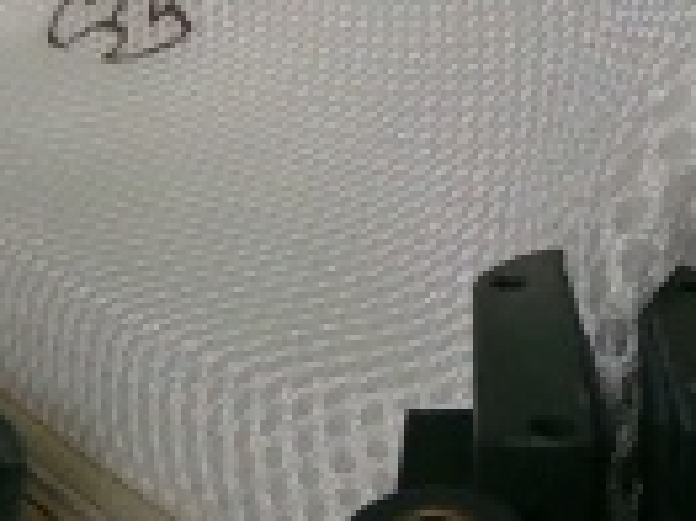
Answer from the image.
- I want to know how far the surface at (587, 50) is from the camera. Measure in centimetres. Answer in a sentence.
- The depth is 18.8 centimetres.
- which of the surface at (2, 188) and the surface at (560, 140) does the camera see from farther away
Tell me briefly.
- Looks like the surface at (2, 188).
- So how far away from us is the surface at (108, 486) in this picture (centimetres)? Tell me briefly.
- Estimated at 15.5 centimetres.
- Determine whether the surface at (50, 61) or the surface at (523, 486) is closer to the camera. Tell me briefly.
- Closer: the surface at (523, 486)
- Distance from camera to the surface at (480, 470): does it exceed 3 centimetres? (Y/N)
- Y
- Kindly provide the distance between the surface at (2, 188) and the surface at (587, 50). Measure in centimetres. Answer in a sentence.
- I get 11.1 centimetres.
